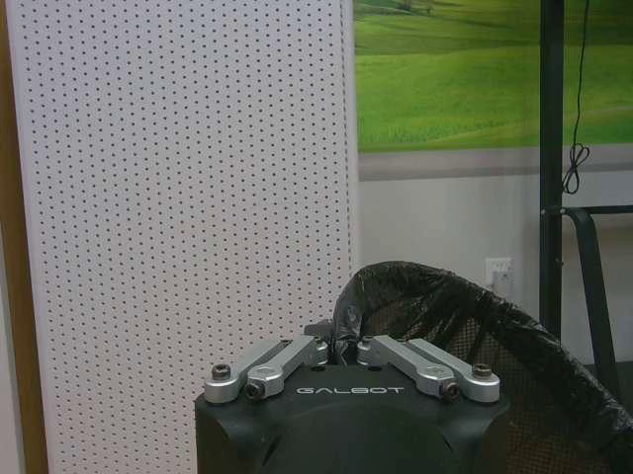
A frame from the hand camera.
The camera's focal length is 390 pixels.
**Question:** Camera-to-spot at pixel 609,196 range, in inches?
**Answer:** around 48 inches

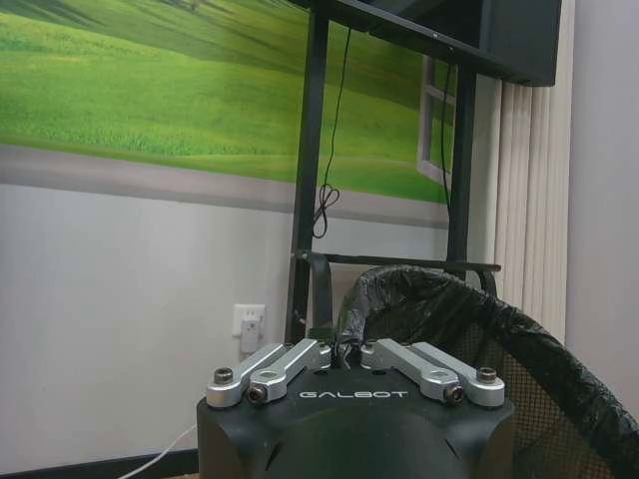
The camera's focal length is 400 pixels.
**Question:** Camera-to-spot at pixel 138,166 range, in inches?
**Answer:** around 37 inches

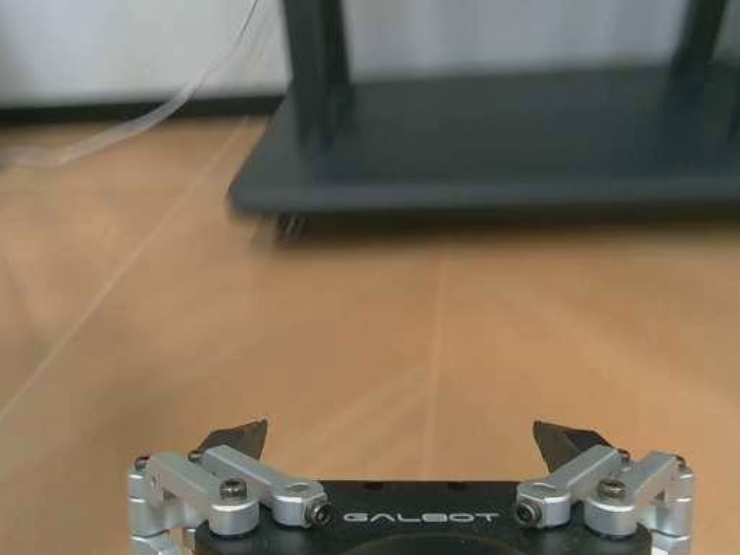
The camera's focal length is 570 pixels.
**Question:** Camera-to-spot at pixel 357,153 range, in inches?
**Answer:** around 26 inches

